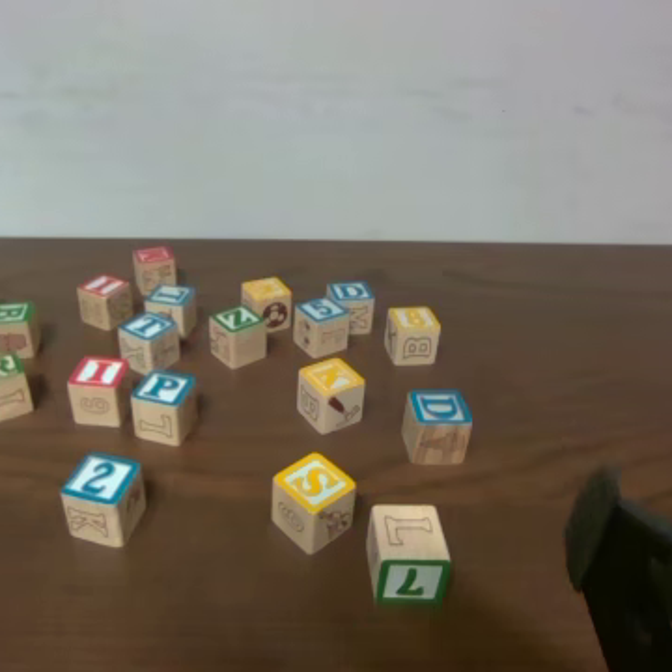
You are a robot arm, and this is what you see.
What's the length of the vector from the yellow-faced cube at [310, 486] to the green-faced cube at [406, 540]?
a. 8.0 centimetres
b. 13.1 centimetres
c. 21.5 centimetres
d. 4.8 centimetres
d. 4.8 centimetres
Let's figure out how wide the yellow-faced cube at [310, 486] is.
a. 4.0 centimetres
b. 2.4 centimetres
a. 4.0 centimetres
